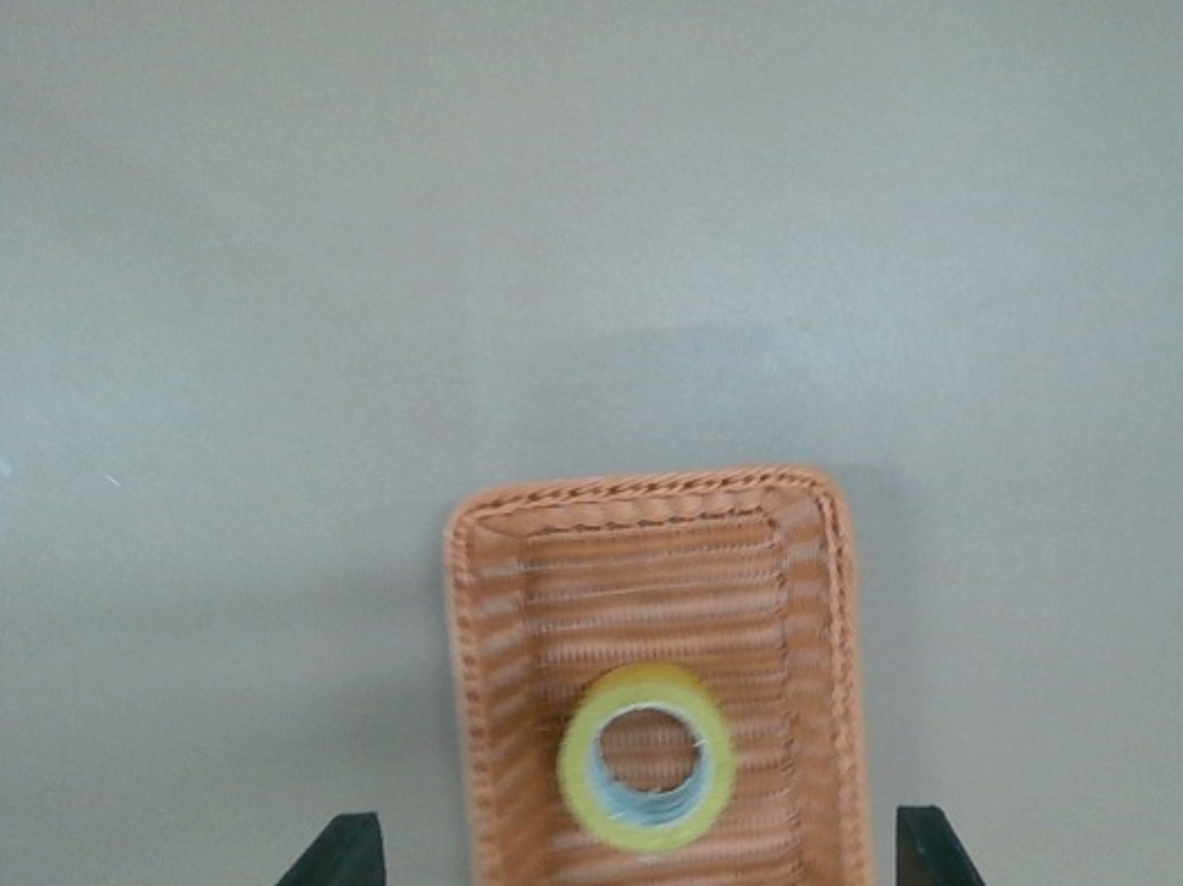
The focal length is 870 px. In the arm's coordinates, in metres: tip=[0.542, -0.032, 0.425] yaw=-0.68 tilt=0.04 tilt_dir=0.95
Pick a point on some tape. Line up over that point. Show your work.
Tape: at (626, 817)
Where the gripper would land: (678, 550)
Error right in the image ≈ -0.036 m
Error up in the image ≈ -0.173 m
Image right, in the arm's axes = (cos(yaw), sin(yaw)) = (cos(-0.68), sin(-0.68)) = (0.778, -0.629)
Image up, in the arm's axes = (-sin(yaw), cos(yaw)) = (0.629, 0.778)
Move = error right × image right + error up × image up = -0.036 × (0.778, -0.629) + (-0.173) × (0.629, 0.778) = (-0.137, -0.112) m
New position = tip + move = (0.542, -0.032) + (-0.137, -0.112) = (0.405, -0.144) m
Length of the move = √((-0.137)² + (-0.112)²) = 0.177 m
Lined up already (within 0.02 m)? 0.177 ≥ 0.02, so no
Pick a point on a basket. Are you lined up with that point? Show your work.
Basket: at (716, 572)
Where the gripper would land: (678, 550)
Error right in the image ≈ 0.026 m
Error up in the image ≈ -0.015 m
Image right, in the arm's axes = (cos(yaw), sin(yaw)) = (cos(-0.68), sin(-0.68)) = (0.778, -0.629)
Image up, in the arm's axes = (-sin(yaw), cos(yaw)) = (0.629, 0.778)
Move = error right × image right + error up × image up = 0.026 × (0.778, -0.629) + (-0.015) × (0.629, 0.778) = (0.011, -0.028) m
New position = tip + move = (0.542, -0.032) + (0.011, -0.028) = (0.553, -0.060) m
Length of the move = √(0.011² + (-0.028)²) = 0.030 m
Lined up (within 0.02 m)? 0.030 ≥ 0.02, so no
